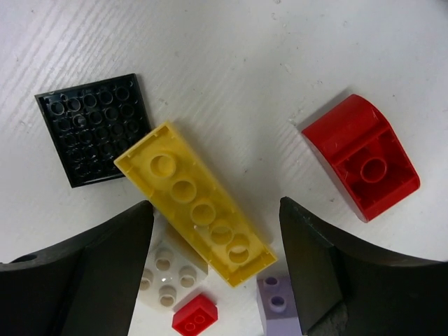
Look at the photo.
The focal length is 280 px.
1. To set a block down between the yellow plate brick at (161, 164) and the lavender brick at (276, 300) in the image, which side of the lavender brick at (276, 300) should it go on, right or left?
left
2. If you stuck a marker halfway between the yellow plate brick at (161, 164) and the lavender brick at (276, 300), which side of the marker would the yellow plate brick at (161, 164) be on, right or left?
left
